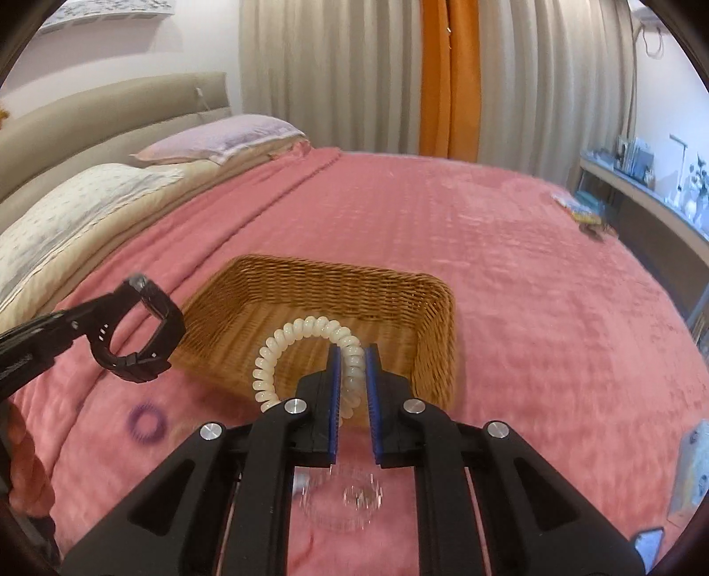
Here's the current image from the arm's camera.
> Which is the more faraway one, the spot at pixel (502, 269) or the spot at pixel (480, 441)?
I think the spot at pixel (502, 269).
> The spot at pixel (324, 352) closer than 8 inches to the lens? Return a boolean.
False
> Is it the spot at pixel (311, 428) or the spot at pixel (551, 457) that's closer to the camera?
The spot at pixel (311, 428) is closest.
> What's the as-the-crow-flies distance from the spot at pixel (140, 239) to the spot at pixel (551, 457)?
Just about 30.5 inches.
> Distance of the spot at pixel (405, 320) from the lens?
12.4 inches from the camera.
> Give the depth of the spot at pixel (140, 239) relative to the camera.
It's about 18.4 inches away.
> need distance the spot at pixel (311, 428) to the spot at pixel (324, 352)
8.6 inches or so.
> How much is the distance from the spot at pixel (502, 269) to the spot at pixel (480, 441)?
Around 16.6 inches, point to point.
